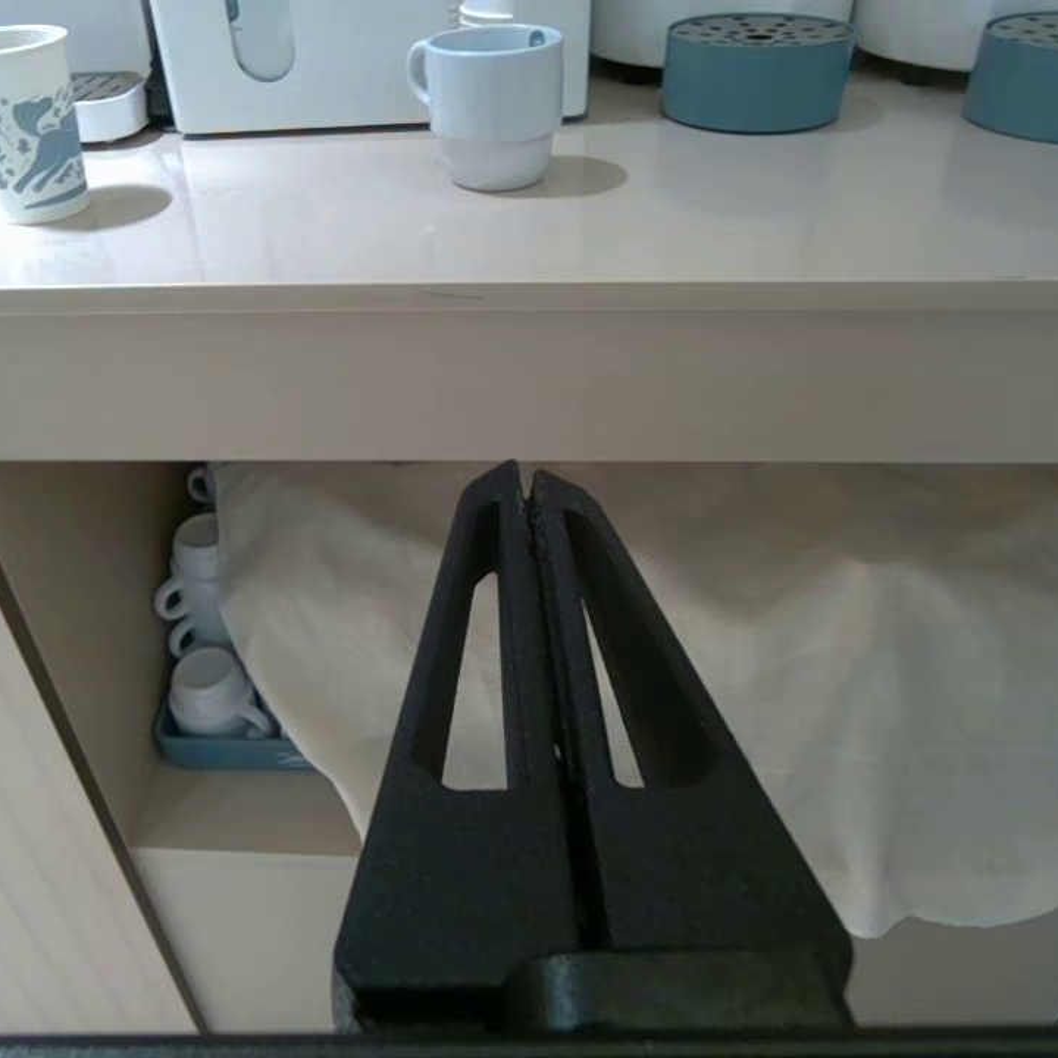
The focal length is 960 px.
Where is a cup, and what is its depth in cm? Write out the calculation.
Location: (484, 68)
Endpoints: (428, 107), (562, 107)
Apparent size = 562 - 428 = 134 px
Real size: about 7.3 cm
Distance from the camera = focal length * real size / apparent size = 960 * 7.3 / 134 = 52.3 cm
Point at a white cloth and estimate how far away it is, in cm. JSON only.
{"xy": [883, 592], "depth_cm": 69.3}
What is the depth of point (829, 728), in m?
0.716
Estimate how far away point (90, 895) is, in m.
0.799
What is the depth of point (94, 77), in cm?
66.9
